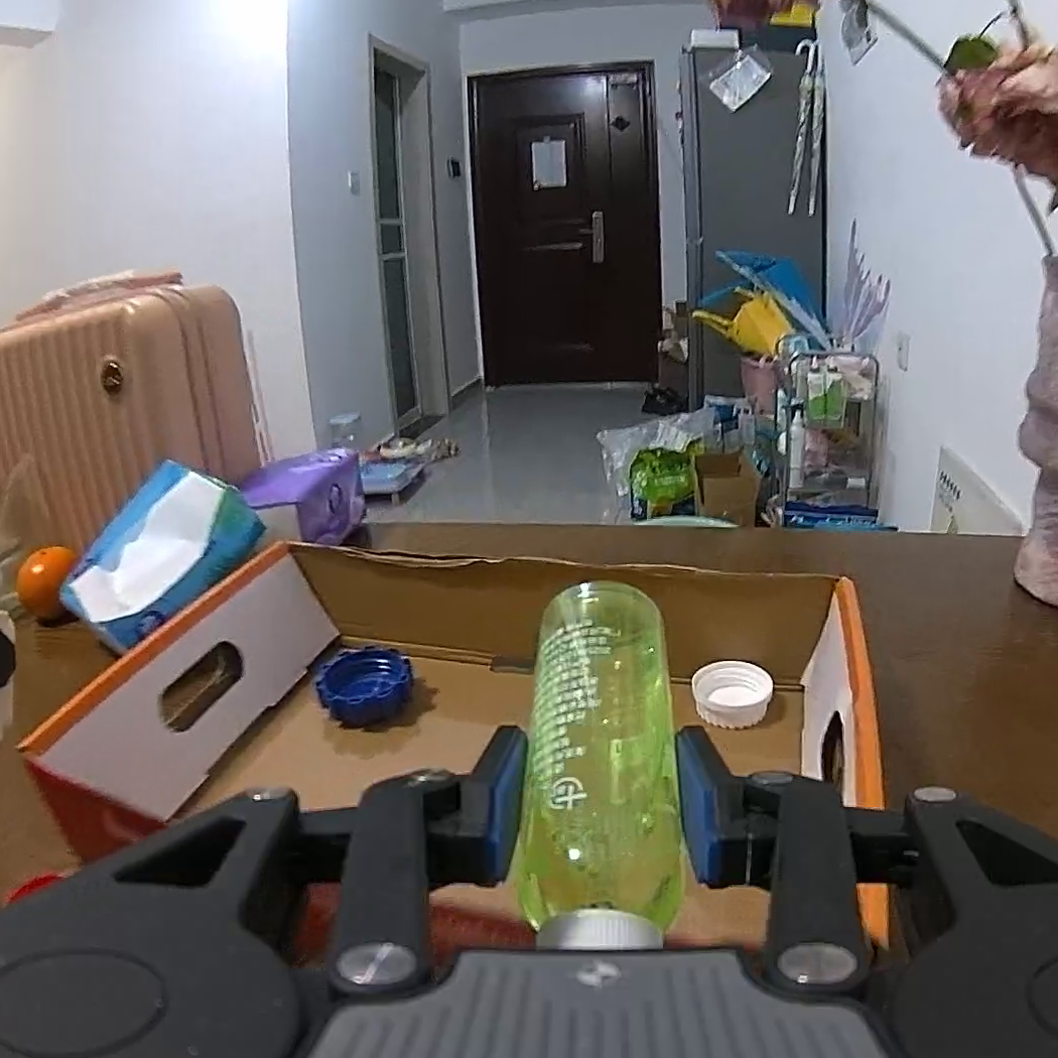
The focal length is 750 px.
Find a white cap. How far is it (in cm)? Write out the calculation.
Position in the image: (731, 691)
Edge pixels: (691, 695), (774, 695)
Size in pixels = 774 − 691 = 83 px
Real size ≈ 4.2 cm
Distance = focal length × real size ÷ size in pixels = 750 × 4.2 ÷ 83 = 38.0 cm
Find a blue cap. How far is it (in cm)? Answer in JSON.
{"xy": [358, 686], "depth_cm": 38.9}
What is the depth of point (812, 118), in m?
2.43
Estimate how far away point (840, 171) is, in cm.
225.8
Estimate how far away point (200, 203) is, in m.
2.37
